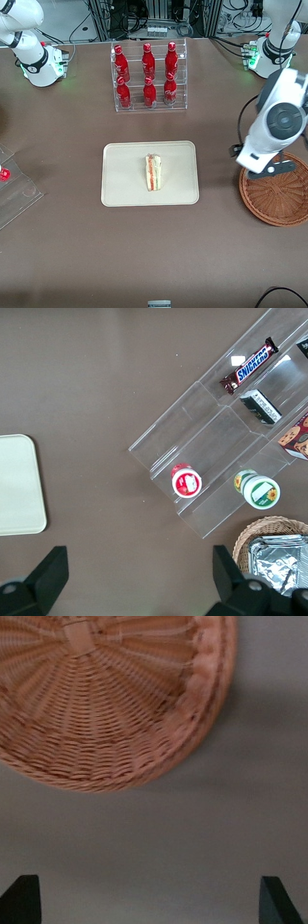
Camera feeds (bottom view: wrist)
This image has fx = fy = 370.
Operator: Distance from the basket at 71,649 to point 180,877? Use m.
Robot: The straight-line distance between point 180,877 and the basket at 71,649 is 0.290 m.
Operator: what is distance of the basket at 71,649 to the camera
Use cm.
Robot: The basket at 71,649 has a depth from the camera of 37.0 cm.
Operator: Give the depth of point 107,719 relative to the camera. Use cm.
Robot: In this image, the depth of point 107,719 is roughly 39.3 cm.
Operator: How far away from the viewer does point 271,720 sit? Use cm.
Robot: Point 271,720 lies at roughly 36.3 cm from the camera.
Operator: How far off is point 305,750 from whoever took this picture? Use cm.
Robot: Measured from the camera, point 305,750 is 36.6 cm away.
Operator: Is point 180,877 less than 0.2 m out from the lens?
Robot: no
